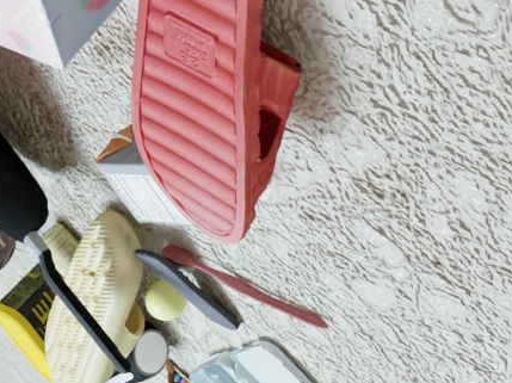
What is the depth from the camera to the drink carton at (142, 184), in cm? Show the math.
Edges: (121, 129), (182, 225)
Physical size across the line of sight ≈ 8.5 cm
Apparent size = sqrt((182 - 121)^2 + (225 - 129)^2) = 114 px
Focal length ≈ 1100 px
Distance from the camera = focal length * physical size / apparent size = 1100 * 8.5 / 114 = 82.0 cm
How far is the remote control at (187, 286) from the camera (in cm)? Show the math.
Edges: (140, 248), (237, 328)
Physical size across the line of sight ≈ 11.4 cm
Apparent size = sqrt((237 - 140)^2 + (328 - 248)^2) = 126 px
Distance from the camera = focal length * physical size / apparent size = 1100 * 11.4 / 126 = 99.5 cm
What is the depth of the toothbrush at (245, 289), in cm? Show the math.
Edges: (164, 248), (326, 327)
Physical size across the line of sight ≈ 15.5 cm
Apparent size = sqrt((326 - 164)^2 + (327 - 248)^2) = 180 px
Distance from the camera = focal length * physical size / apparent size = 1100 * 15.5 / 180 = 94.7 cm
